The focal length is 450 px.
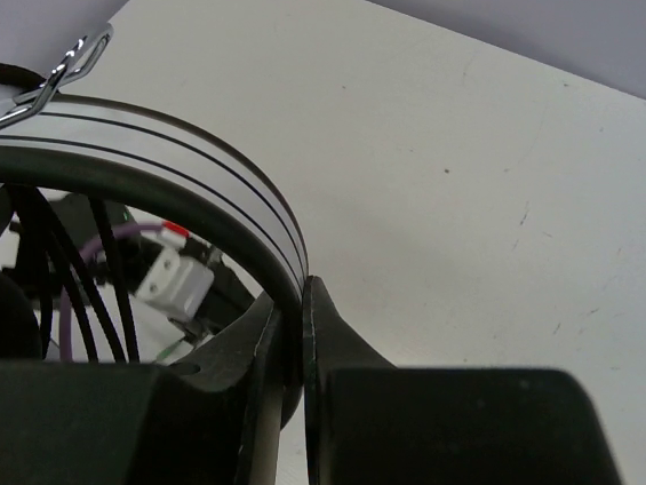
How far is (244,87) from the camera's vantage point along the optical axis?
0.707 meters

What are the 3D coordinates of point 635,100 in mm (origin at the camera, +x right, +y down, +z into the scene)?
(404, -184, 576)

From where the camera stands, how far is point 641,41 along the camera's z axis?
1.716ft

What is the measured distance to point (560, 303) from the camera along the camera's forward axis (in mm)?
497

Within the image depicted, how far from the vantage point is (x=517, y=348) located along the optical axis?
487mm

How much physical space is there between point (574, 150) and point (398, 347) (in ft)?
1.098

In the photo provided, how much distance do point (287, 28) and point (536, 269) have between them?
54.4 centimetres

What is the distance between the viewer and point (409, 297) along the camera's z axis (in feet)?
1.735

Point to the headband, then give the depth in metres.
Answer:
(197, 190), 0.098 metres

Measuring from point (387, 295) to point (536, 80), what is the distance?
0.369m

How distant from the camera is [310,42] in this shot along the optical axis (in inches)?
28.28

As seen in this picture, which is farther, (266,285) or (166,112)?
(166,112)

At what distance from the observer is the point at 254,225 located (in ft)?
0.349

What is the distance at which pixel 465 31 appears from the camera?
0.668 m

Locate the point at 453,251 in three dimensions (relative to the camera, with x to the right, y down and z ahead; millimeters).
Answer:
(157, 10, 542)

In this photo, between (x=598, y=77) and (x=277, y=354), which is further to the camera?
(x=598, y=77)

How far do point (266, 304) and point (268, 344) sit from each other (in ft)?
0.084

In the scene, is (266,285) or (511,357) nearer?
(266,285)
